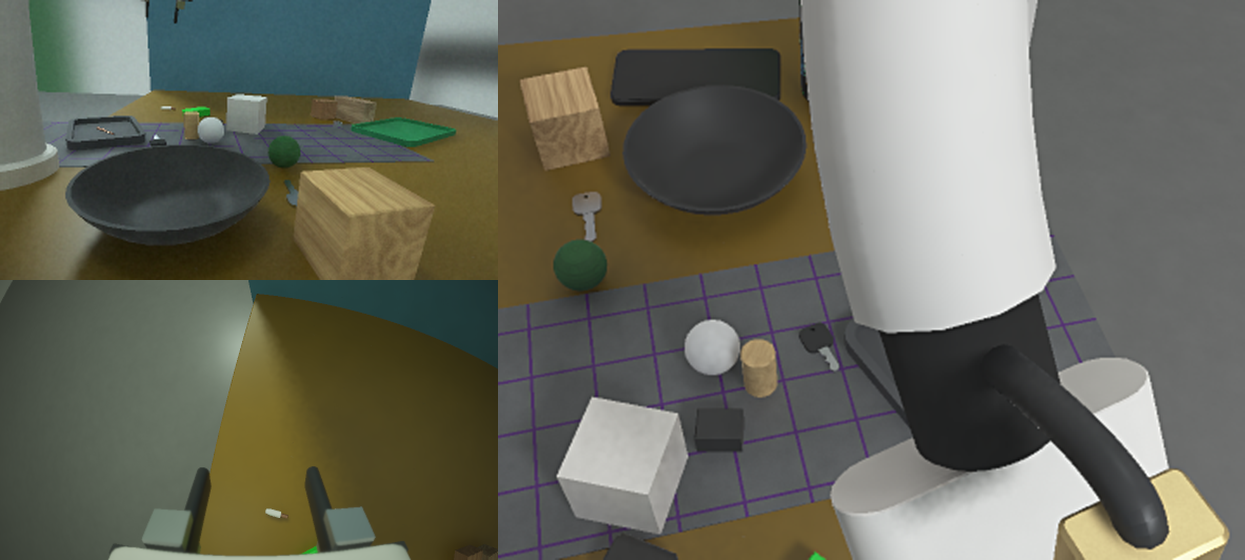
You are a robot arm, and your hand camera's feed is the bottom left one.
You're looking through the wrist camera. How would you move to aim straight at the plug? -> right 0.025m, down 0.162m
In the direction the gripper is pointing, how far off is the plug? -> around 0.122m
